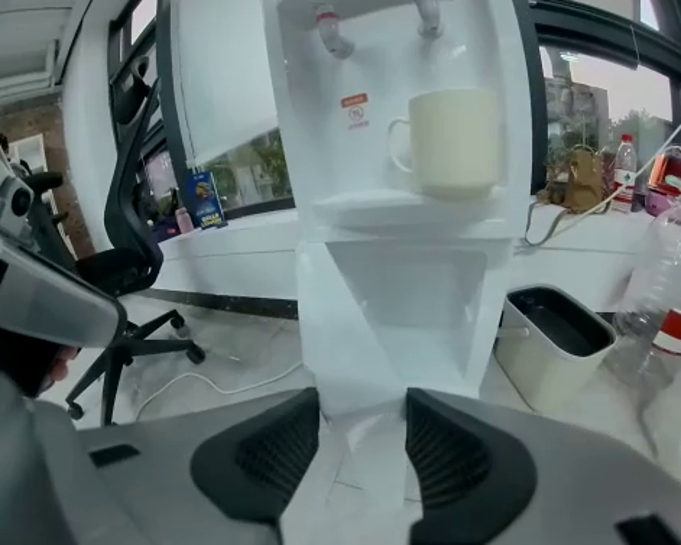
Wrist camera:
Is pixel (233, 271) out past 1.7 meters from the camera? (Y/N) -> N
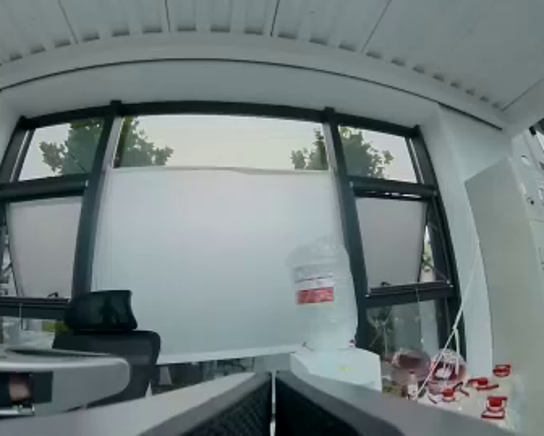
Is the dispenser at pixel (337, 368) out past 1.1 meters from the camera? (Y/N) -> N
